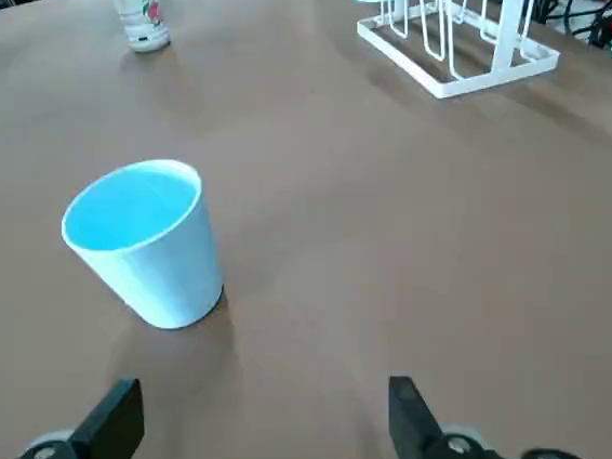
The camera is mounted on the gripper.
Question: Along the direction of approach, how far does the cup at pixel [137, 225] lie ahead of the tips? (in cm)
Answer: 12.0 cm

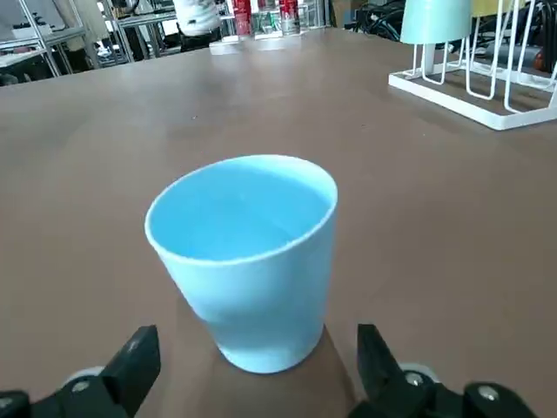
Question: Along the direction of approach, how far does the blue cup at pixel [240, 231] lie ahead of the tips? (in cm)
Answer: 2.6 cm

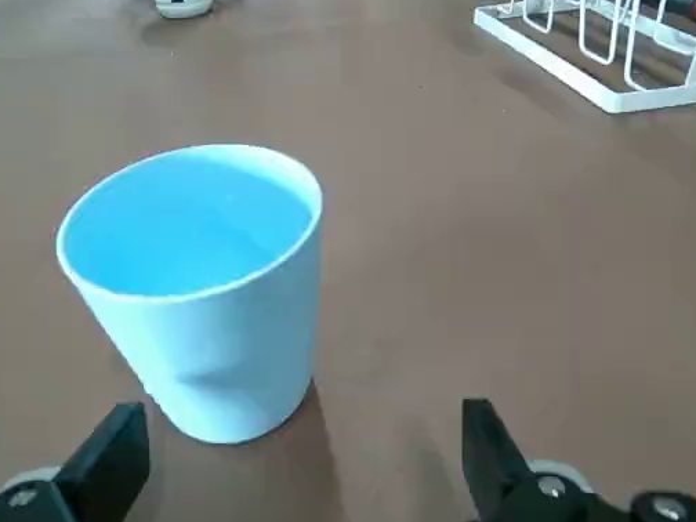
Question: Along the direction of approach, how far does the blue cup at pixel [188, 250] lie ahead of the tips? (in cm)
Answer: 5.0 cm

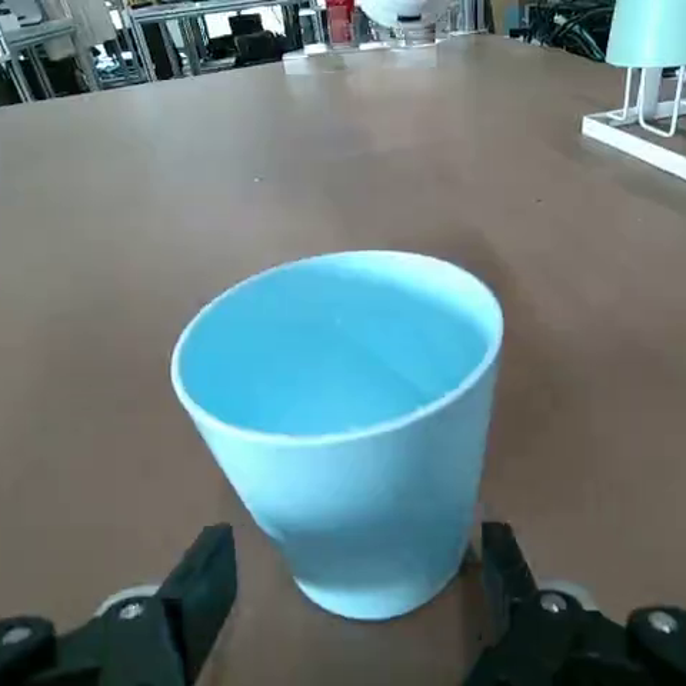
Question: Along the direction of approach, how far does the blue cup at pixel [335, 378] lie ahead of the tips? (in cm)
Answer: 2.1 cm

